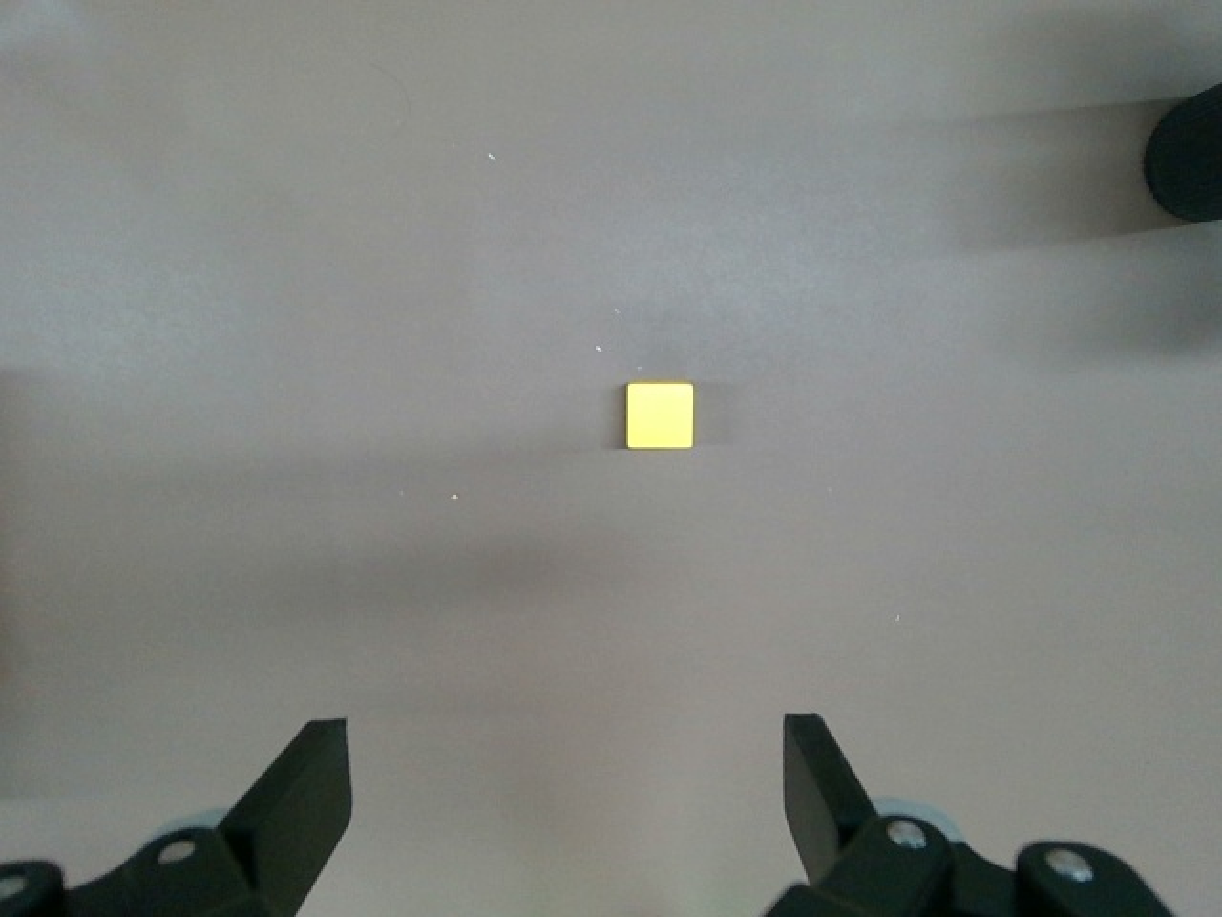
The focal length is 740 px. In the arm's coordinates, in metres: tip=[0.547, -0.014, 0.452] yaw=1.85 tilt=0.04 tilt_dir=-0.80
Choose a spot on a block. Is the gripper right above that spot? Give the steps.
Block: pixel (661, 413)
Going straight down, the gripper lands at: (618, 458)
Offset right in the image ≈ 0.034 m
Offset up in the image ≈ 0.040 m
Image right, in the arm's axes = (cos(yaw), sin(yaw)) = (cos(1.85), sin(1.85)) = (-0.276, 0.961)
Image up, in the arm's axes = (-sin(yaw), cos(yaw)) = (-0.961, -0.276)
Move = offset right × image right + offset up × image up = 0.034 × (-0.276, 0.961) + 0.040 × (-0.961, -0.276) = (-0.048, 0.022) m
Goal = tip + move = (0.547, -0.014) + (-0.048, 0.022) = (0.499, 0.008) m
Length of the move = √((-0.048)² + 0.022²) = 0.053 m
Lined up (within 0.02 m)? 0.053 ≥ 0.02, so no
